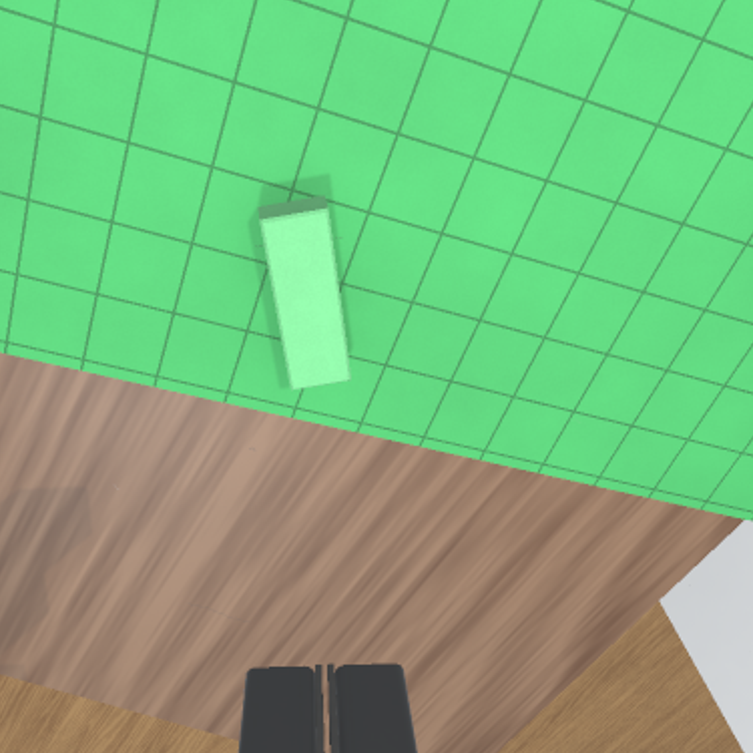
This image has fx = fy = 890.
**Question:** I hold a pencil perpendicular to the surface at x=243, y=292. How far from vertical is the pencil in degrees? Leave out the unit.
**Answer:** 0

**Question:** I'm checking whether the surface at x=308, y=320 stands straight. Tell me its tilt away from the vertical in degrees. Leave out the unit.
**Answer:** 90

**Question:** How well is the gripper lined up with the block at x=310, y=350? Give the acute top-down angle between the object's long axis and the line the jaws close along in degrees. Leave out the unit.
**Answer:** 84

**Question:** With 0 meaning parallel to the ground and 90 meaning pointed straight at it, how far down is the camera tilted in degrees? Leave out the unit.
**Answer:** 58

